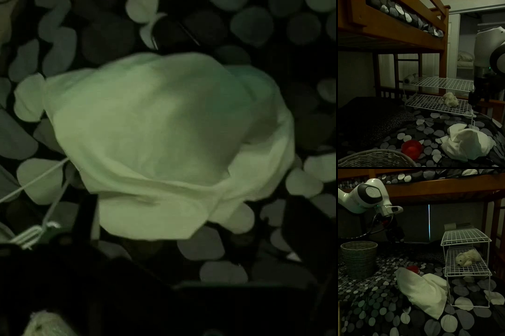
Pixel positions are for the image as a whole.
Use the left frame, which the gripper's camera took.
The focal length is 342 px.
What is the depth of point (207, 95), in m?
0.390
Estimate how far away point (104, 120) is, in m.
0.452
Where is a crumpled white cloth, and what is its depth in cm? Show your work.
Pixel: (170, 140)
Edges: (77, 169), (290, 111)
Span in the image = √((290 - 77)² + (169 - 111)²) = 221 px
Actual span ≈ 28.6 cm
Distance from the camera = focal length × actual span / span in the image = 342 × 28.6 / 221 = 44.3 cm
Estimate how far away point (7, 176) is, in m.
0.642
